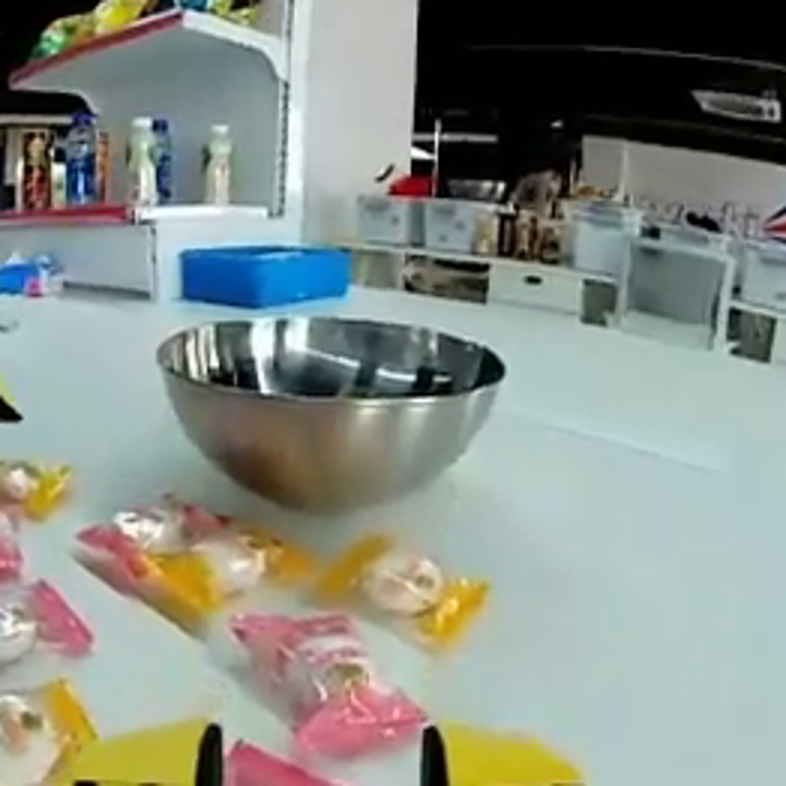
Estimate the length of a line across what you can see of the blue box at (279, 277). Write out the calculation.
Physical size ~ 31.4 cm
Opposite edges: (181, 277), (349, 277)
Apparent size = 349 - 181 = 168 px
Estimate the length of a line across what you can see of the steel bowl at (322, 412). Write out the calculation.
Physical size ~ 15.8 cm
Opposite edges: (178, 415), (487, 415)
Apparent size = 487 - 178 = 309 px
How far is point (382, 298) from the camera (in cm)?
118.7
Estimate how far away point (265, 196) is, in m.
1.276
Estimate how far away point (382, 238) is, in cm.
294.0
